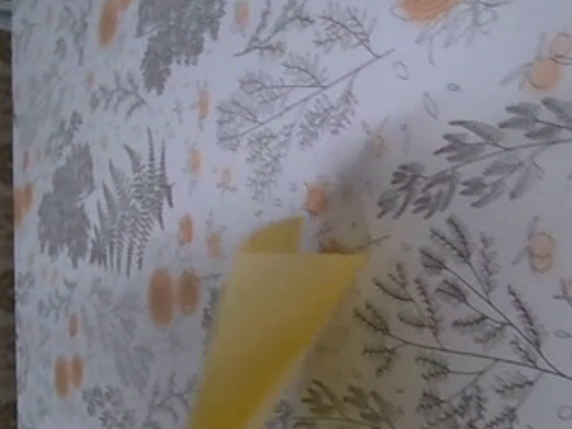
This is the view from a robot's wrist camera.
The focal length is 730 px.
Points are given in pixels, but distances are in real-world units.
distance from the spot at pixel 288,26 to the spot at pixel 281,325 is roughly 18 cm
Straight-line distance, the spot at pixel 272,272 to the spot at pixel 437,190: 7 cm.
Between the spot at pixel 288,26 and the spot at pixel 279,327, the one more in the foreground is the spot at pixel 279,327.
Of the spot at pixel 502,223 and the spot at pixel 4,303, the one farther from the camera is the spot at pixel 4,303.
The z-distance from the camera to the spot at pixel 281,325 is 28 cm.
